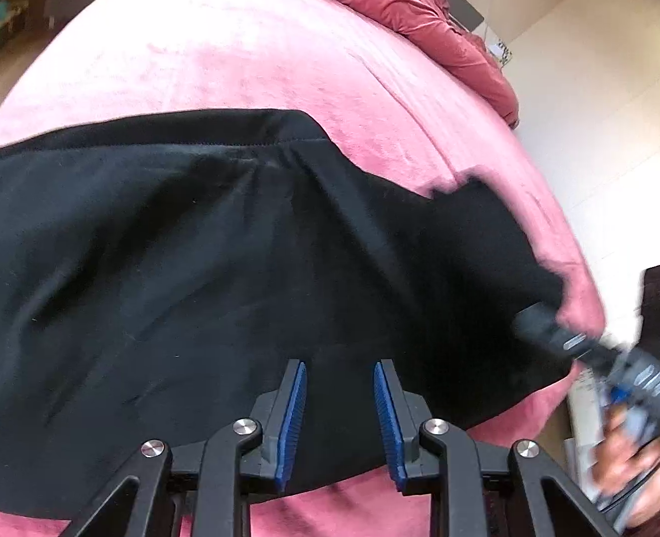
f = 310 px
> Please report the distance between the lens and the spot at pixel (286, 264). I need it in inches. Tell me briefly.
Roughly 7.9 in.
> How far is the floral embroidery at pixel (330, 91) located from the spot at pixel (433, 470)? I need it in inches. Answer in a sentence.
I don't see the floral embroidery anywhere in the frame.
